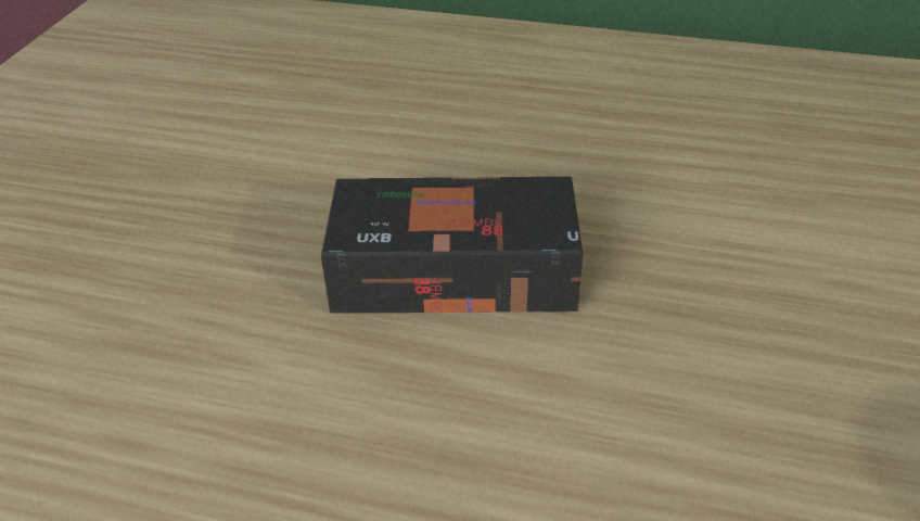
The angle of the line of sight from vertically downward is 49°.
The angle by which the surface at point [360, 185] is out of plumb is 90°.
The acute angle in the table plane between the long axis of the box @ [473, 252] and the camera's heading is 88°.
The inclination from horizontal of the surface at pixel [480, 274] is 90°.
